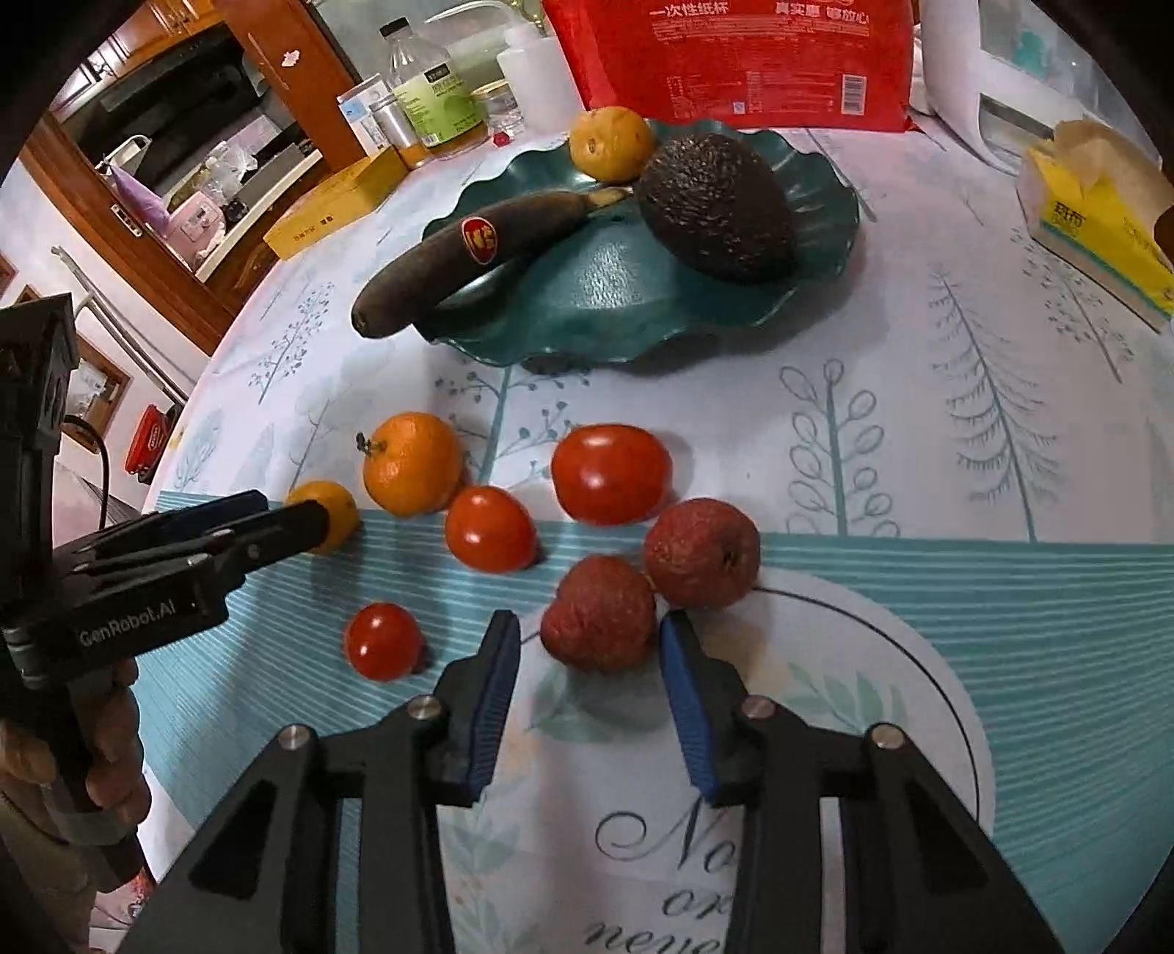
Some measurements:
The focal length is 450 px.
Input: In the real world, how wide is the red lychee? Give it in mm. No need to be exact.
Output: 30mm
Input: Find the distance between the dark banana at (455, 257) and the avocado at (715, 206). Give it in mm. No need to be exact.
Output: 108mm
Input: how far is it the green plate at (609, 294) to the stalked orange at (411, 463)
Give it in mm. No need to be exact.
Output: 113mm
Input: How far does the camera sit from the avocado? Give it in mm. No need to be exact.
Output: 134mm
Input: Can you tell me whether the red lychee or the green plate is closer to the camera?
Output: the red lychee
